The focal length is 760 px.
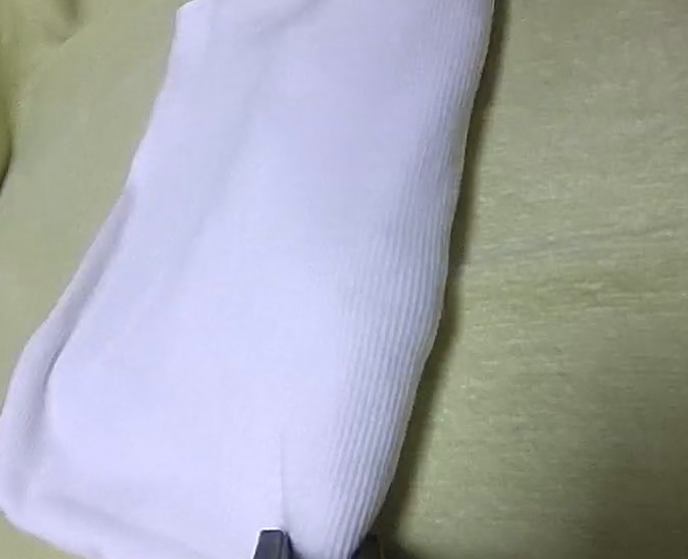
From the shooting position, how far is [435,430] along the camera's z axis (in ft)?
0.588

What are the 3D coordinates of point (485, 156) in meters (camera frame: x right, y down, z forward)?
(0.038, -0.034, 0.203)

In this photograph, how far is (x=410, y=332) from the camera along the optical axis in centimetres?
17.4

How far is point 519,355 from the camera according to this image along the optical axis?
0.173 m

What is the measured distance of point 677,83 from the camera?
172mm

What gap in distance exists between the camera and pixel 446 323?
0.190m

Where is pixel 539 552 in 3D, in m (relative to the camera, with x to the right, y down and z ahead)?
(0.042, 0.057, 0.150)

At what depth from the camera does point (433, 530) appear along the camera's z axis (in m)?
0.169

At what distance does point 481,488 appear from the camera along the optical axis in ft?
0.543

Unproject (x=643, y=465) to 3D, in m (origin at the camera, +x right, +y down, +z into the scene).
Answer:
(0.061, 0.036, 0.142)

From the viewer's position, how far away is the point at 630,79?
0.595ft

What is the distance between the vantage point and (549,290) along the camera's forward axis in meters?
0.174
